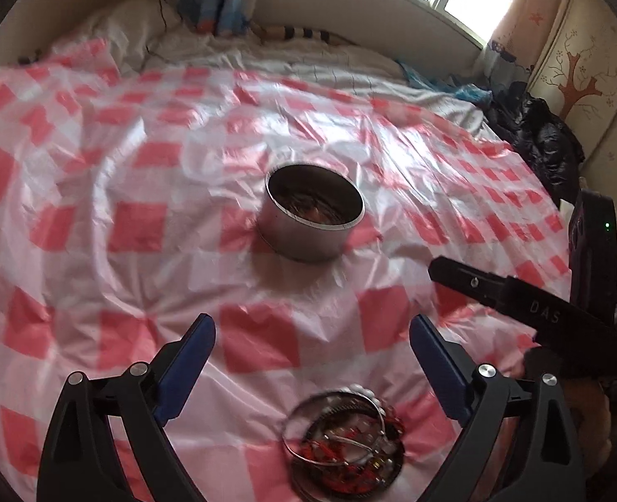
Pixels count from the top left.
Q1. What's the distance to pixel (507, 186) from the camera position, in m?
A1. 0.538m

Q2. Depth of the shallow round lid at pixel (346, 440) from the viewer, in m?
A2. 0.134m

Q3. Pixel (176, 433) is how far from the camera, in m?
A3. 0.115m

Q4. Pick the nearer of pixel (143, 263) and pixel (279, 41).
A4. Pixel (143, 263)

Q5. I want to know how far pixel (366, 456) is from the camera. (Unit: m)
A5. 0.121m

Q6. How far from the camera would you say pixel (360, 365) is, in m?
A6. 0.190m

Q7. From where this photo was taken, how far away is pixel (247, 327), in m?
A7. 0.183m

